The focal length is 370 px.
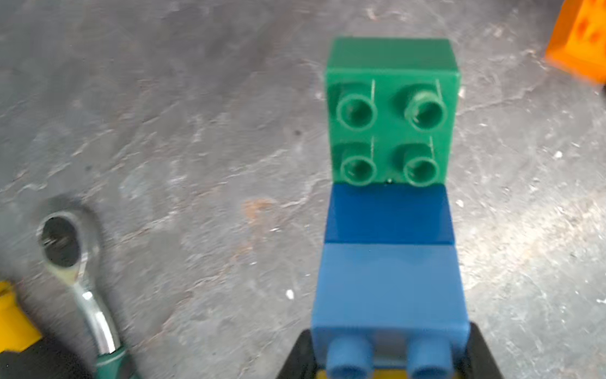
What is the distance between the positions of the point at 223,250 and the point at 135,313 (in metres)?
0.070

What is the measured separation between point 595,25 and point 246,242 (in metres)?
0.225

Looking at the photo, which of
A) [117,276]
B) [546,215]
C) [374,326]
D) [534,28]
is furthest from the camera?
[117,276]

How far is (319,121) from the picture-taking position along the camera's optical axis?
23.0 centimetres

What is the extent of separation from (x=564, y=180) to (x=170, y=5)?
0.267 m

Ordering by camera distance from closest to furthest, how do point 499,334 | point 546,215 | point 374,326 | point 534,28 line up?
point 374,326 → point 534,28 → point 546,215 → point 499,334

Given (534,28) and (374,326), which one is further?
(534,28)

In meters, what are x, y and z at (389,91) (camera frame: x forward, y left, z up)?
(0.081, -0.020, 0.021)

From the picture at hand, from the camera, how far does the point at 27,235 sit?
275 mm

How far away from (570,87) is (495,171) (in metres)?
0.070

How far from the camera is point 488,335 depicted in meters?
0.241

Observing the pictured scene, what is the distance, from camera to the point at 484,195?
0.222 m

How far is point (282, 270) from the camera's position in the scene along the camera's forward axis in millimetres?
255

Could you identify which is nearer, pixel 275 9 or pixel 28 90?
pixel 275 9

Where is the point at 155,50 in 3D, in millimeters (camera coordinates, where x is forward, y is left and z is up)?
(237, 86, 79)

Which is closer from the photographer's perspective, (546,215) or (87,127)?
(546,215)

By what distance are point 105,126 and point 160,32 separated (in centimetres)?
6.4

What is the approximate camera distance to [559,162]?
0.209m

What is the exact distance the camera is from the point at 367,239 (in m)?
0.088

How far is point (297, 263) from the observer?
25.2 cm

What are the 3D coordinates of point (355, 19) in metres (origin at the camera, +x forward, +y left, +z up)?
(0.213, -0.032, 0.097)

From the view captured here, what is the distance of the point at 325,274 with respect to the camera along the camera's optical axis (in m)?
0.083

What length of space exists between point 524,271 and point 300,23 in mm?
211
